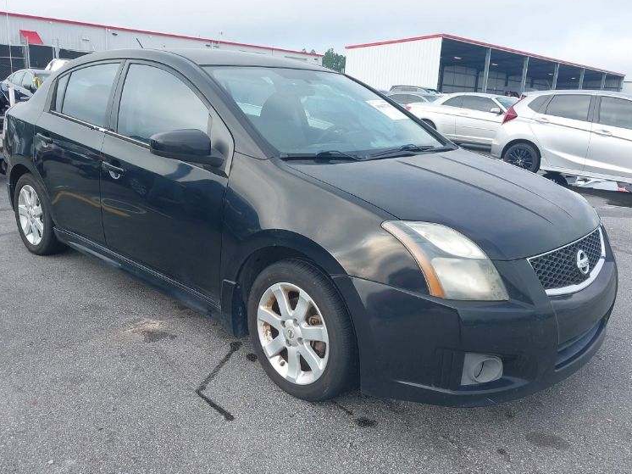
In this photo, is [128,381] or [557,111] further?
[557,111]

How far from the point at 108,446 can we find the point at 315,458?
2.83 ft

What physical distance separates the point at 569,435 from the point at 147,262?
241 centimetres

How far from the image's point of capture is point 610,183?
406 inches

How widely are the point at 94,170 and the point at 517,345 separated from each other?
8.93 ft

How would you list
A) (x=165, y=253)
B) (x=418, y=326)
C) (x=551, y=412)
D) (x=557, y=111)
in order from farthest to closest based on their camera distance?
(x=557, y=111) > (x=165, y=253) > (x=551, y=412) > (x=418, y=326)

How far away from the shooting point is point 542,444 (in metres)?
2.44

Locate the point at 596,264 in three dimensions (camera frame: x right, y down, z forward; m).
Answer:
(1.36, 0.13, 2.74)

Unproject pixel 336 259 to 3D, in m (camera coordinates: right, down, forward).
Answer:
(0.09, 0.09, 2.38)

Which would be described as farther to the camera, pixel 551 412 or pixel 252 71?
pixel 252 71

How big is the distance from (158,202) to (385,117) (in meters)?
1.58

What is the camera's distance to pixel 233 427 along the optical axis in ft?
8.20

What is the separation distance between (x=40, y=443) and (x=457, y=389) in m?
1.74

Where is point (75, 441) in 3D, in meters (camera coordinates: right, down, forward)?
(-1.01, 0.86, 2.36)

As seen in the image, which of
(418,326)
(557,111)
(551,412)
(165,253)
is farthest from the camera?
(557,111)

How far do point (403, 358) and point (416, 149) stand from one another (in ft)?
5.05

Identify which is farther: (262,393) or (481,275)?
(262,393)

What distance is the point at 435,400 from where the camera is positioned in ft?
7.55

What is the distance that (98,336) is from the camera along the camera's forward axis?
3.33 m

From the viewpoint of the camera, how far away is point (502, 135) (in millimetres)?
9737

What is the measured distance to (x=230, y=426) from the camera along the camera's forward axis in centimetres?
250

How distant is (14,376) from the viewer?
113 inches

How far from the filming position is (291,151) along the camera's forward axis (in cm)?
289
